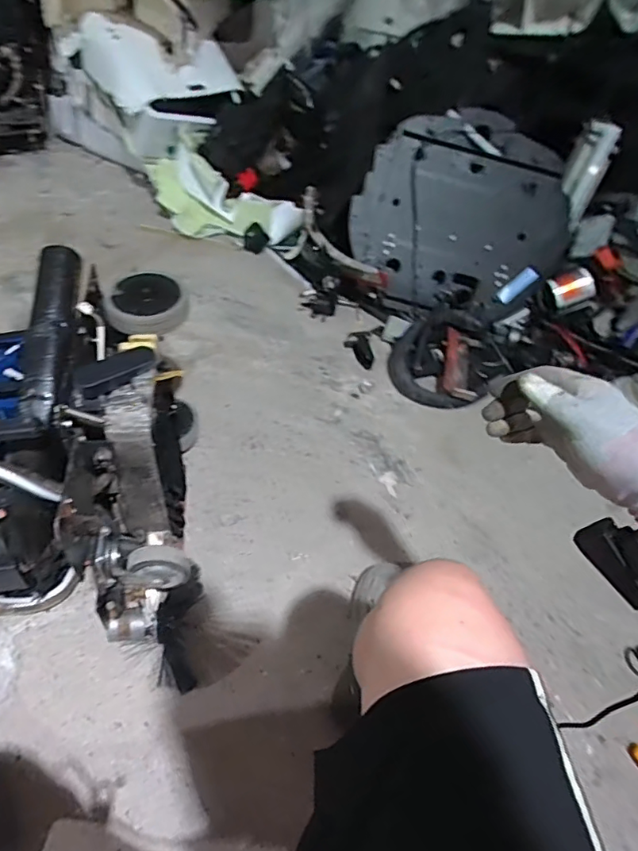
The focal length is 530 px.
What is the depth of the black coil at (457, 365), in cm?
132.0
